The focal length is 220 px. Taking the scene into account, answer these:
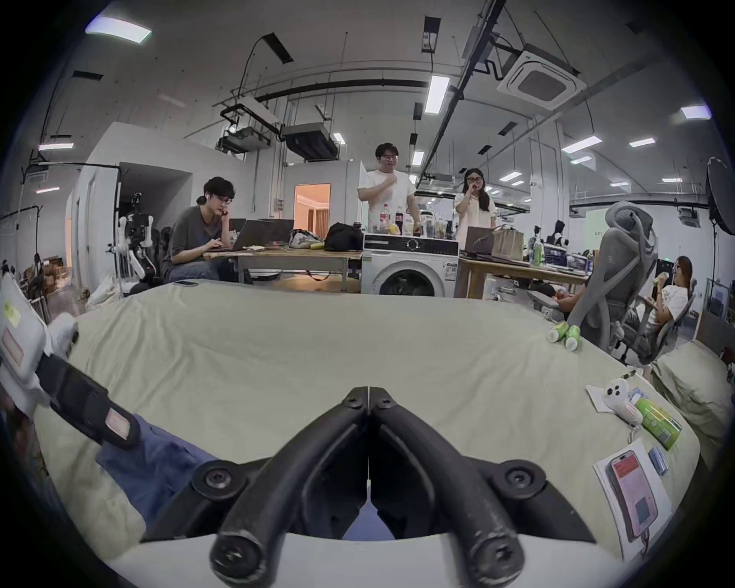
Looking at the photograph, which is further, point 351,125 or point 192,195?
point 351,125

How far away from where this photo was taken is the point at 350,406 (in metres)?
0.089

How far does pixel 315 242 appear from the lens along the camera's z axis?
1.365 meters

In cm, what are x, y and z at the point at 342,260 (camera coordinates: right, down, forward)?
(-15.3, -20.4, 131.5)

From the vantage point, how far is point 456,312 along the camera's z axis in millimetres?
771

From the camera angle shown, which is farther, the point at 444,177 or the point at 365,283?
the point at 444,177

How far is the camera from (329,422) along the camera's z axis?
7.7 centimetres

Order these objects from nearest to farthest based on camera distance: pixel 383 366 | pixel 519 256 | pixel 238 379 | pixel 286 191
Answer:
pixel 238 379, pixel 383 366, pixel 519 256, pixel 286 191

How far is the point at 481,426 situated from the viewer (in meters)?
0.253

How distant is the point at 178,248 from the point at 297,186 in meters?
5.553

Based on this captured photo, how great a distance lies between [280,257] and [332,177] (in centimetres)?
551.9

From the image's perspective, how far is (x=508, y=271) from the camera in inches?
46.03

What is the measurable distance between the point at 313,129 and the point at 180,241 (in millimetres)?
4557

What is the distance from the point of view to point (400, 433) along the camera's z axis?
0.233 feet

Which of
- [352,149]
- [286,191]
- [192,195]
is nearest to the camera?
[192,195]

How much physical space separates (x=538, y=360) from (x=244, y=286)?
123.1cm

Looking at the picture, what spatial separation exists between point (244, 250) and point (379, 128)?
25.013 feet

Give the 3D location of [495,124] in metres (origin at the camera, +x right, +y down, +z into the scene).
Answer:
(4.191, -5.569, 4.878)

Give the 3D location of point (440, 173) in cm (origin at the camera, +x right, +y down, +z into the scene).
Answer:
(280.7, -462.0, 722.6)

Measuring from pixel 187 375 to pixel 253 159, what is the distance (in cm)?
677.6

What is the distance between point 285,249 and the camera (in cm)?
126.4

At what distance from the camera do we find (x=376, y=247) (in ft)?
4.141

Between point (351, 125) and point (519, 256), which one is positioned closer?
point (519, 256)
